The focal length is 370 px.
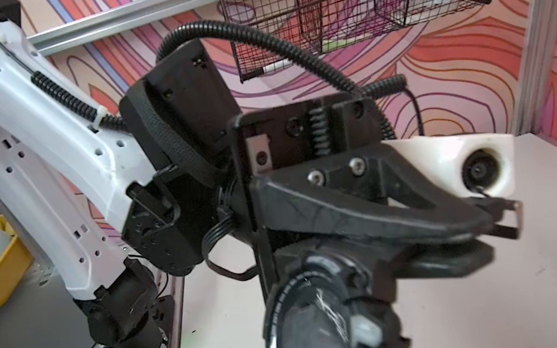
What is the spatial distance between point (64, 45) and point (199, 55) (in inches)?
19.72

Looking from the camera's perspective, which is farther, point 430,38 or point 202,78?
point 430,38

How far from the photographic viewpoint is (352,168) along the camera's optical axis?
172 mm

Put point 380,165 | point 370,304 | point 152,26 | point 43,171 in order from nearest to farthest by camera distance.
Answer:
point 370,304 → point 380,165 → point 43,171 → point 152,26

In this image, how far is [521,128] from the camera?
80.3 cm

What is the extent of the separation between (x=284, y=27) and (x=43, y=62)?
0.419 metres

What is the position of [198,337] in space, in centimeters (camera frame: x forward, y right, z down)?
(51.8, -11.9, 22.4)

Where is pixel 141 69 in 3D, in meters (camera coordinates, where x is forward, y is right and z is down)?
(0.670, -0.239, -0.163)

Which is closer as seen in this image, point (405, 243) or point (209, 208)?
point (405, 243)

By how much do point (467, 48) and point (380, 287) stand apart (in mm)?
739

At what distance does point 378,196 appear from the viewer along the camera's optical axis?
0.576 ft

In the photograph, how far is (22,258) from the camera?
72.8 cm

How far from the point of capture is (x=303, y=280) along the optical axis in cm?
13.3

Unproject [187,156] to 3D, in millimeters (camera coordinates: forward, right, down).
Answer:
(239, -58, -9)

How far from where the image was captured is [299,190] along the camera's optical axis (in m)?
0.154

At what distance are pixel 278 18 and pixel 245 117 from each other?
0.506 metres

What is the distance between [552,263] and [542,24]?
43.1cm

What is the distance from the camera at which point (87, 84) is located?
2.192 feet

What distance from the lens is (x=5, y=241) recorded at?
0.731 metres

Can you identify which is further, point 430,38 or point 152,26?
point 430,38

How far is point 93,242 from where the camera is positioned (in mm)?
407

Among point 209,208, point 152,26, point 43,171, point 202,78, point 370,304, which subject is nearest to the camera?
point 370,304

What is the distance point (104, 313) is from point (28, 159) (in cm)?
17.5
